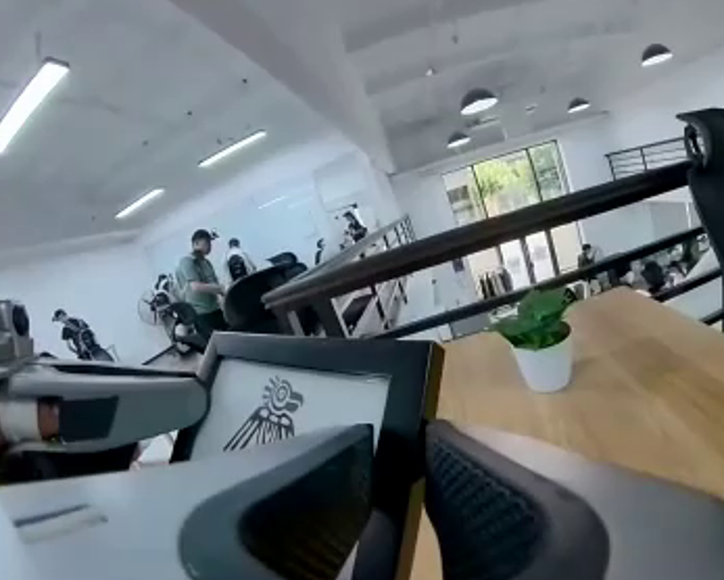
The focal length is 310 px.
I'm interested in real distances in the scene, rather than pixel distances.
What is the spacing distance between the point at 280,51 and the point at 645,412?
2037 mm

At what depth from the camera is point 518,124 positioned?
5.878 meters

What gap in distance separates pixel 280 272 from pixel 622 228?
813.6cm

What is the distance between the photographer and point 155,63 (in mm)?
2861

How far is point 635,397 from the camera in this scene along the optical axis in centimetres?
35.6

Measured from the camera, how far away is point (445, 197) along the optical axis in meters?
7.038

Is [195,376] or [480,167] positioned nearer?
[195,376]

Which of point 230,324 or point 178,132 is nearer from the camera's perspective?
point 230,324

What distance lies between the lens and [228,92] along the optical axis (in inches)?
159.18

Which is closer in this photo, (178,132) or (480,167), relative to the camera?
(178,132)

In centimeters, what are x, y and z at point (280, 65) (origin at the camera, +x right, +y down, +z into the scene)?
(-51.2, -129.9, 159.4)

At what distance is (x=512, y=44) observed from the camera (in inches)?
165.17

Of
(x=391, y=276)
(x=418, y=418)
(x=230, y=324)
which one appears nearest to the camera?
(x=418, y=418)

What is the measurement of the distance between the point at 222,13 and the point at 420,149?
251.91 inches

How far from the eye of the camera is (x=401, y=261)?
0.871m

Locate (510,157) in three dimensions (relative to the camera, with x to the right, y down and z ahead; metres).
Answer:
(3.406, -3.104, 6.437)

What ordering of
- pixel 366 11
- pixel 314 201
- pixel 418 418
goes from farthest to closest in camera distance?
pixel 314 201 > pixel 366 11 > pixel 418 418

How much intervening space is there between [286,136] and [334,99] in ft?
11.014

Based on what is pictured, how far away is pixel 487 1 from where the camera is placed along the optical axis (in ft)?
10.004

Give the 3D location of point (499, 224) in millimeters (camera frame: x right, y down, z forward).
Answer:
(377, -181, 799)

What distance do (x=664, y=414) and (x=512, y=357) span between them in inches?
12.90

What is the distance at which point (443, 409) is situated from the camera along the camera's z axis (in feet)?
1.819

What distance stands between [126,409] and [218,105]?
17.901 ft
